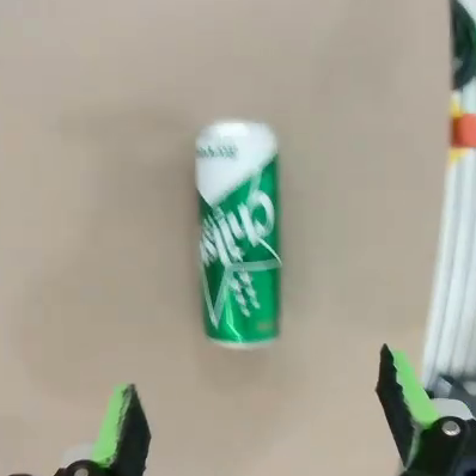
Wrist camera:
I'm curious how long the can is. Measure in cm.
Answer:
13.6 cm.
What distance separates the can from the camera (cm)?
Answer:
25.2 cm.
Check whether the width of the can is under 2.5 cm. (Y/N)
Answer:
N.
